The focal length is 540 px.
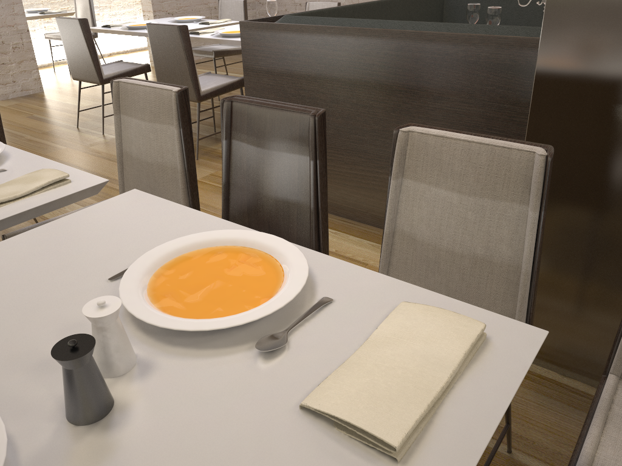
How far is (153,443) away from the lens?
644 mm

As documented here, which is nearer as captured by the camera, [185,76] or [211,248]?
[211,248]

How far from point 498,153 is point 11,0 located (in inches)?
234

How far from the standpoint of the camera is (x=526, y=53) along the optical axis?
80.6 inches

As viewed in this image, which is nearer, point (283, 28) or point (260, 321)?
point (260, 321)

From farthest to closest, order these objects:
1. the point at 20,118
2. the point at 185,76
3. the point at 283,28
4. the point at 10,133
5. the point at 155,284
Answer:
the point at 20,118, the point at 10,133, the point at 185,76, the point at 283,28, the point at 155,284

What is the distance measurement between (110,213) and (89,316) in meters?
0.57

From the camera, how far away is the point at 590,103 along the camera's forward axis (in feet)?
4.72

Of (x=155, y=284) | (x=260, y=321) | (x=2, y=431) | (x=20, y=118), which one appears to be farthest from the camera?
(x=20, y=118)

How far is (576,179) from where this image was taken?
60.3 inches

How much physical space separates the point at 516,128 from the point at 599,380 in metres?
0.99

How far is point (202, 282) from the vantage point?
0.93 m

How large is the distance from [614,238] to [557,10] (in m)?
0.65

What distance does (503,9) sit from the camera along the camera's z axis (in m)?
4.09

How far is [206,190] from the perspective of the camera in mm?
3305

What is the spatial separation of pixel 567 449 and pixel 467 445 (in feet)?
3.67

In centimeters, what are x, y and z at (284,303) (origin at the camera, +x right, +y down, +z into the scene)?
(-4, 15, 84)

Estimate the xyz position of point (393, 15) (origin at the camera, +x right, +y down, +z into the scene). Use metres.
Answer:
(0.57, -1.36, 3.75)

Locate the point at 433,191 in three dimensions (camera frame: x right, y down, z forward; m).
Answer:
(0.29, -0.05, 1.28)

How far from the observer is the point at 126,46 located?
8365 millimetres

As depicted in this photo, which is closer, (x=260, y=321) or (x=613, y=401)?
(x=260, y=321)

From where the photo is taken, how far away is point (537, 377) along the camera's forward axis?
178cm

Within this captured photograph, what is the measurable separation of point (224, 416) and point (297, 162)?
0.93 m
